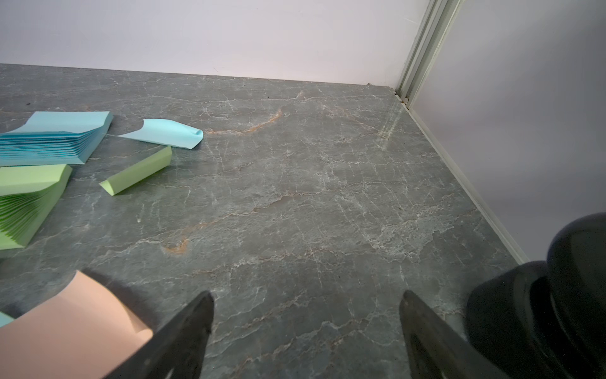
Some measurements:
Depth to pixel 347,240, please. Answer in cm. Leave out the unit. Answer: 20
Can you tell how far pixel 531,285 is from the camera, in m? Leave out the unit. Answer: 0.14
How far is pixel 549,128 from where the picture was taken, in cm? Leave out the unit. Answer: 23
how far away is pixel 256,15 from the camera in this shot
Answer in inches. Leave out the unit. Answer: 13
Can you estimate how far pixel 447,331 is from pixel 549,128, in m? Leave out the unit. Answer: 0.28
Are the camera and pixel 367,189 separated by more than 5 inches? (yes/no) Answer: Yes.
